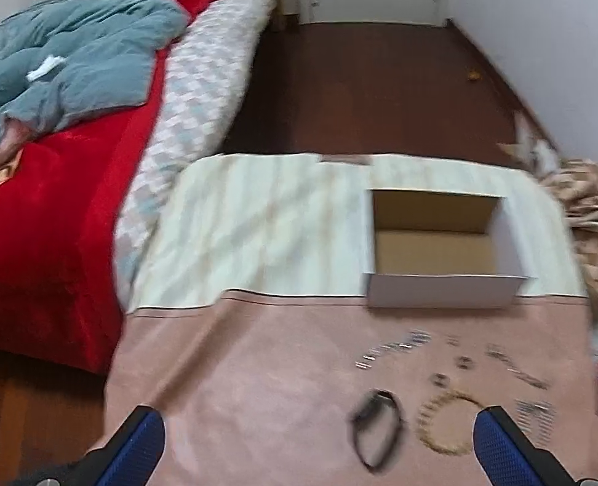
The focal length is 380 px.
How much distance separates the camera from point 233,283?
43.4cm

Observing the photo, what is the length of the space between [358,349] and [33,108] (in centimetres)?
79.6

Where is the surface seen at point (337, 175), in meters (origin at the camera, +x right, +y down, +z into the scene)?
(0.055, -0.099, 0.539)

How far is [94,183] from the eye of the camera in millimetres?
505

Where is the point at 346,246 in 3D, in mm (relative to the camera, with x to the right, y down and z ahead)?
(59, 4, 463)

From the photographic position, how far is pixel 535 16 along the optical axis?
108.9 cm

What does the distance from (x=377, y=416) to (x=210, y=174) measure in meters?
0.41

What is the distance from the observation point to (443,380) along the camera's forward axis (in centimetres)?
35.1

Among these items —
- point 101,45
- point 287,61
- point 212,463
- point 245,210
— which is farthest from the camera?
point 287,61

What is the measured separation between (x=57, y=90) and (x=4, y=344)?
0.55 metres

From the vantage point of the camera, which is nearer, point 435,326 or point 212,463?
point 212,463

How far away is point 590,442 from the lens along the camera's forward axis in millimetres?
281

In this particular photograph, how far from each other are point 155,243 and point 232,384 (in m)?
0.23

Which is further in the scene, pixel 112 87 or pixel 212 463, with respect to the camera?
pixel 112 87

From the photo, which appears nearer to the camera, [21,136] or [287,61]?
[21,136]

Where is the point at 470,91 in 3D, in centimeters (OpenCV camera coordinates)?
(77.6, -72.8, 152.8)

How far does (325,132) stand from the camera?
4.458 ft

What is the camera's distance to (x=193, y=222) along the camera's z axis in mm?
508

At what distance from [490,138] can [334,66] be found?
822 millimetres

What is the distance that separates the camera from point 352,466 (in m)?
0.31

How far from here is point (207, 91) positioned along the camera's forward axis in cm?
72.9

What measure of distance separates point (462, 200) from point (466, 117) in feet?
3.92

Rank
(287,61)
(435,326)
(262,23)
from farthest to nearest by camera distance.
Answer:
(287,61) > (262,23) > (435,326)
